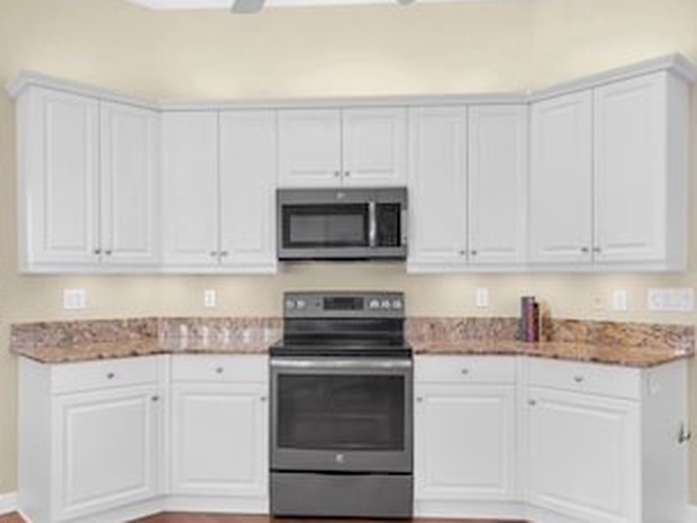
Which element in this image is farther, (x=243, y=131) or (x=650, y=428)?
(x=243, y=131)

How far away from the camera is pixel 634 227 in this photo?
3.24m

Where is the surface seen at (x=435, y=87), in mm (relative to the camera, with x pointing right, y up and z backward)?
(543, 1093, -4000)

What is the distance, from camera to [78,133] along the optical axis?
341cm

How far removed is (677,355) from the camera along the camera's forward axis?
316 centimetres

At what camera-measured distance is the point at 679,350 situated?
10.8ft

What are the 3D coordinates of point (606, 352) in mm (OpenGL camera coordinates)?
(1298, -465, -3168)

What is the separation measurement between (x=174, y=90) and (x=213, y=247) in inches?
43.6

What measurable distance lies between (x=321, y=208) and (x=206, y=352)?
1054 millimetres

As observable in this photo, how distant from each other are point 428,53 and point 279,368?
220cm

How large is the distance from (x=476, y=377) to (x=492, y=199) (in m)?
1.05

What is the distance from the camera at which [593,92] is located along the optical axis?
339 cm

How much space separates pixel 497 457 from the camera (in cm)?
328

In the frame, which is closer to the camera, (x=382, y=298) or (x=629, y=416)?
(x=629, y=416)

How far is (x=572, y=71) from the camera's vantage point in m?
3.82

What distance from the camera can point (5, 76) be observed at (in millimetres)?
3472

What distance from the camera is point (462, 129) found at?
367cm

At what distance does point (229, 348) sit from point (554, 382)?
5.83ft

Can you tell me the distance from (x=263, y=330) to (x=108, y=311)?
950 millimetres

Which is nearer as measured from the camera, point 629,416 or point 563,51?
point 629,416

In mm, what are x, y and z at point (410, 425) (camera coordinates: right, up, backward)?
(324, -881, -3309)
